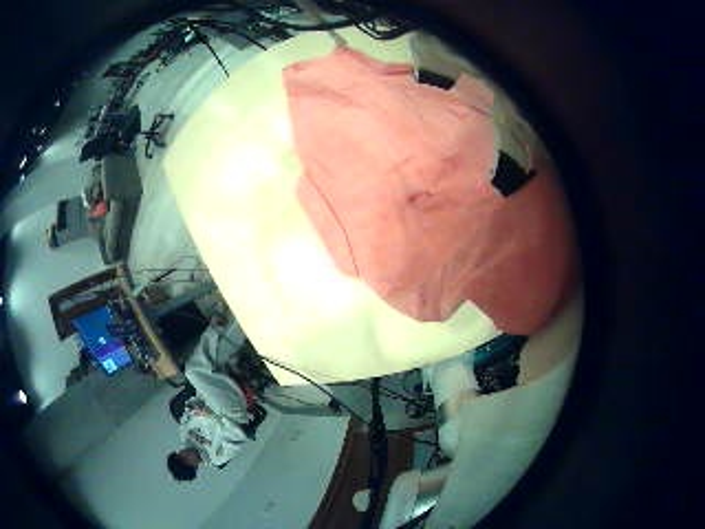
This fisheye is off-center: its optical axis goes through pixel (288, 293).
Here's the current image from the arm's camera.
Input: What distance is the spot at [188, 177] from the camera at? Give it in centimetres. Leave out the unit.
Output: 32.0
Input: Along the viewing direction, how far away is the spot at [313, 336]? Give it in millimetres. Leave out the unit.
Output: 331
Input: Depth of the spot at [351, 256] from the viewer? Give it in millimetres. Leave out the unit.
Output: 225
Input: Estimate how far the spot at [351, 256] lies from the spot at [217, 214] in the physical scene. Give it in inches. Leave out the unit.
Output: 11.5
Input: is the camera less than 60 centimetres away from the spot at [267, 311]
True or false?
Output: True
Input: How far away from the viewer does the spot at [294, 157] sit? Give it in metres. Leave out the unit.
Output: 0.218
